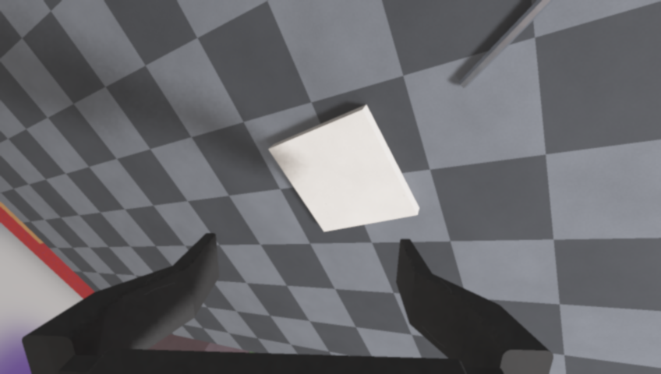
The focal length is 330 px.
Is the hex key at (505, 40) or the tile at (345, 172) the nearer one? the hex key
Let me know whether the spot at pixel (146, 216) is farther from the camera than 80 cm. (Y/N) N
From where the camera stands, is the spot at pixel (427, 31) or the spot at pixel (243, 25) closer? the spot at pixel (427, 31)
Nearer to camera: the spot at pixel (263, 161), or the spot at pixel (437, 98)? the spot at pixel (437, 98)
